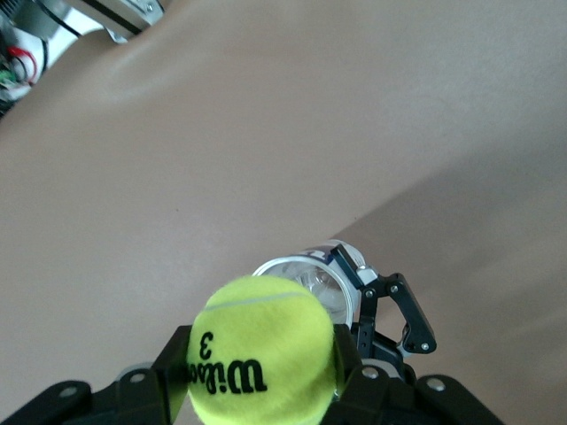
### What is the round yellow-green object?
It is a tennis ball.

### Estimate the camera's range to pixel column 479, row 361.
Maybe 0.411m.

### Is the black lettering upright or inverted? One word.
Inverted

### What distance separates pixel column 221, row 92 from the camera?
About 0.444m from the camera.

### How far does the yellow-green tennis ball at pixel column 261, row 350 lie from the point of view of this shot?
Roughly 0.119m from the viewpoint.

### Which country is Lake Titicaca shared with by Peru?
Bolivia

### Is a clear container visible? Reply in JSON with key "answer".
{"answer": "yes"}

